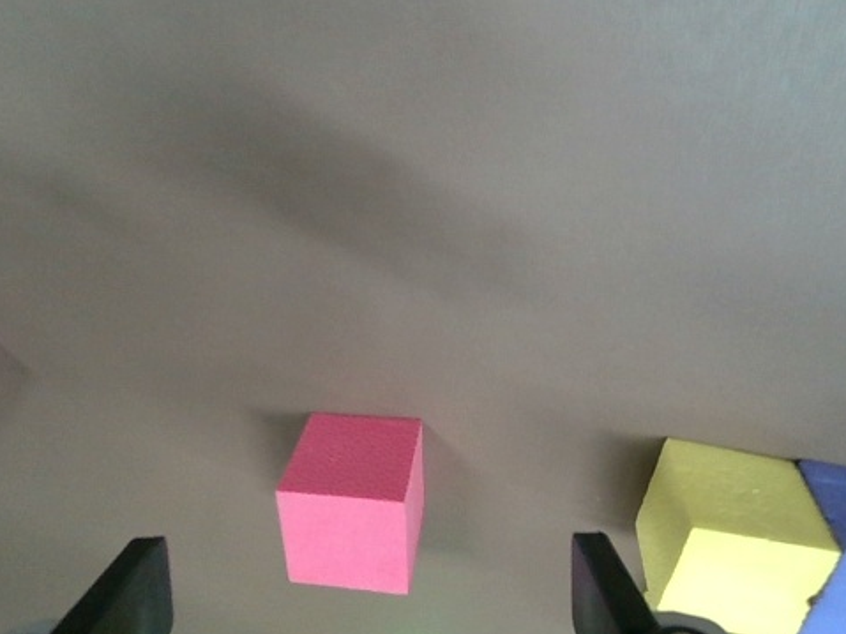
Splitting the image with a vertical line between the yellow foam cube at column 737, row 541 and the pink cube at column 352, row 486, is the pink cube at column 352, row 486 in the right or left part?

left

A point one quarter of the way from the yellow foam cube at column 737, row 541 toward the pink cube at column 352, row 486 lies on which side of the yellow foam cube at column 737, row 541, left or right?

left

